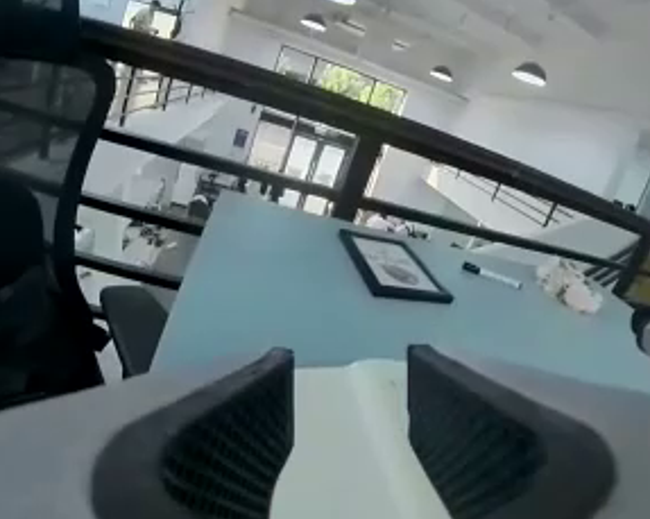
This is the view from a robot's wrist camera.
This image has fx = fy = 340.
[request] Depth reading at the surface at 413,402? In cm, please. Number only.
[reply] 11.8
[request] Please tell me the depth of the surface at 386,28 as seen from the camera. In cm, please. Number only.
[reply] 522.5
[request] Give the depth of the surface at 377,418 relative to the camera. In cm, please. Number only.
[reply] 30.0
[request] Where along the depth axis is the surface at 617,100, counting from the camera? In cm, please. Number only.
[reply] 344.0
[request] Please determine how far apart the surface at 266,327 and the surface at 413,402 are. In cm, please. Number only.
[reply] 28.4
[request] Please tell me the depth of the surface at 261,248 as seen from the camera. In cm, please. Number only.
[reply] 53.5
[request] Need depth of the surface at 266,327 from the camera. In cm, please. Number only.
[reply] 38.4
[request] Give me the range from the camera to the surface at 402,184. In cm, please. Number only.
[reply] 548.8
